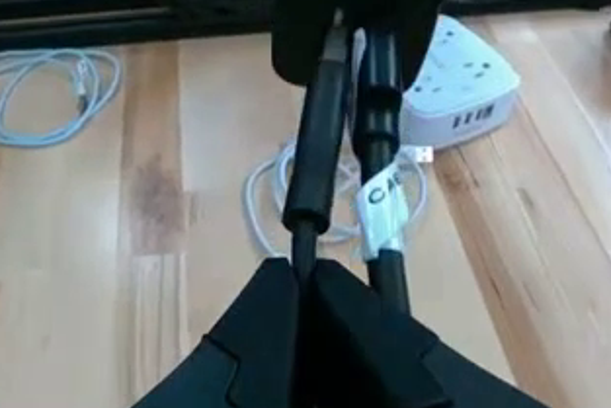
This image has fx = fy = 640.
the white tag at 383,213 observed depth - 105 mm.
approx. length of the white tag at 383,213 - 13 mm.
distance camera to the white power strip at 461,94 - 461 mm.
